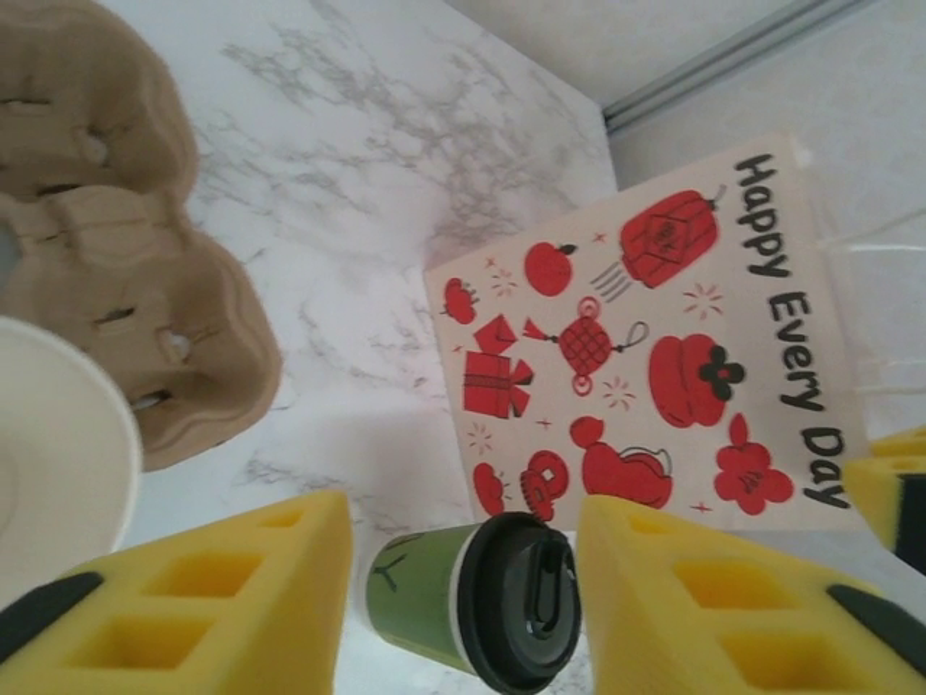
The lidless cup at <51, 464>: still ahead of the fingertips after they advance 11 centimetres in the direction they face? Reply YES or NO. NO.
The coffee at <478, 600>: still ahead of the fingertips after they advance 5 centimetres in the direction they face? Reply YES or NO. YES.
The bag at <651, 349>: still ahead of the fingertips after they advance 34 centimetres in the direction they face? Reply YES or NO. NO.
Give me the side offset to the bag at <651, 349>, measured from the fingertips. A rough figure will do. 11 centimetres right.
Quick one: lateral offset from the jaws to the lidless cup at <51, 464>? A rough figure will do. 11 centimetres left.
Before approaching the coffee at <478, 600>, how far must I move horizontally and vertically to be lined up? A rough figure will do. 1 centimetre right, 17 centimetres down.
